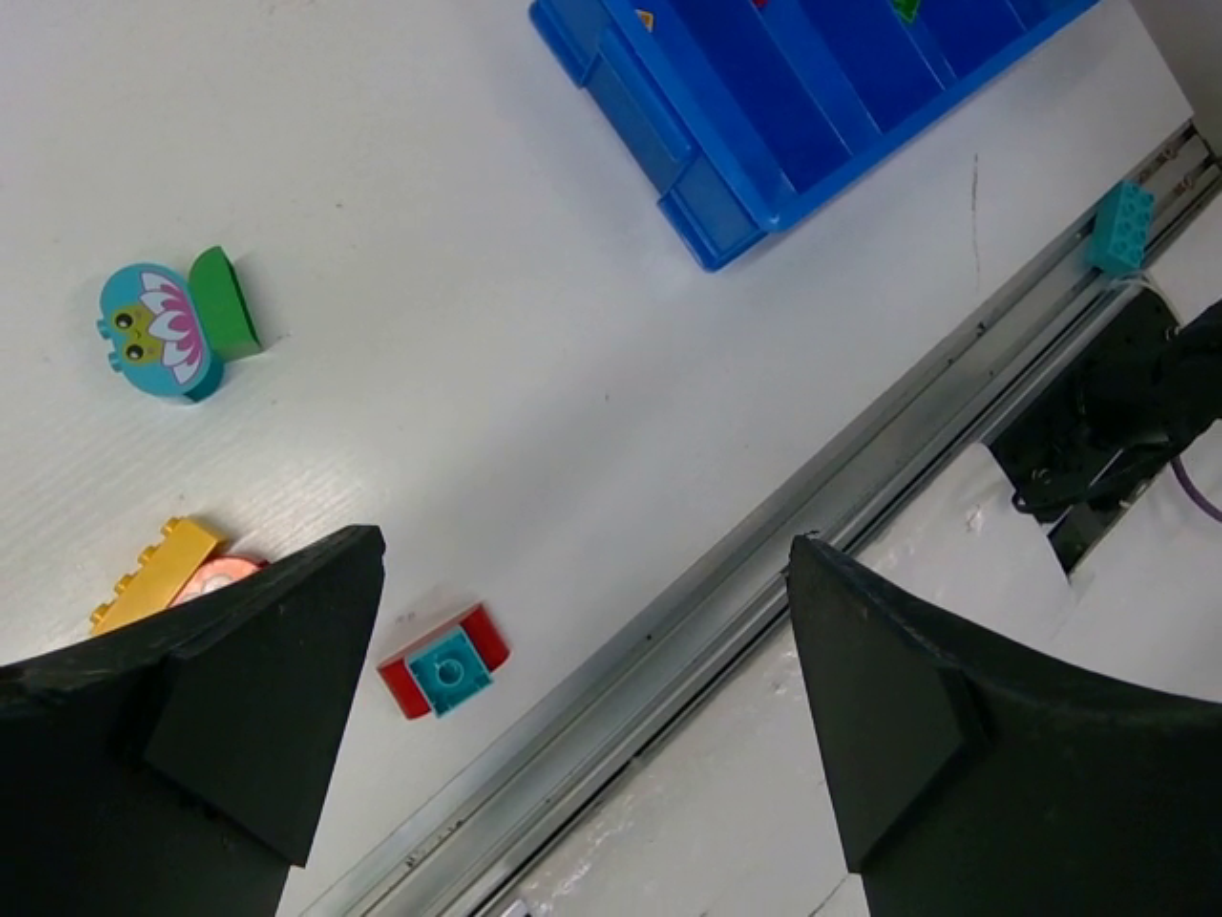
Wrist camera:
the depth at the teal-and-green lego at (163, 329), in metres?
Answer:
roughly 0.345 metres
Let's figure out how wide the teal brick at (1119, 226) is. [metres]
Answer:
roughly 0.043 metres
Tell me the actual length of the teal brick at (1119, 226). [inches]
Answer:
roughly 2.9 inches
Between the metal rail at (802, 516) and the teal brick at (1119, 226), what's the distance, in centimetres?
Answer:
roughly 34.5 centimetres
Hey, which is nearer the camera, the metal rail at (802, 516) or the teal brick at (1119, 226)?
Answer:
the metal rail
